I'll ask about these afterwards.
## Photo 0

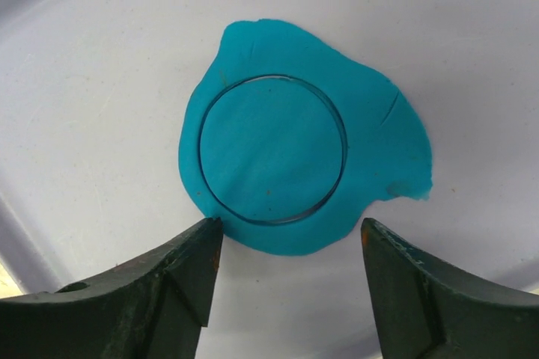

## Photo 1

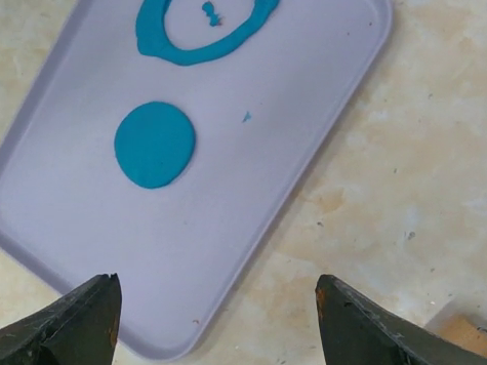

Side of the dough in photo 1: left.
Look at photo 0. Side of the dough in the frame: right.
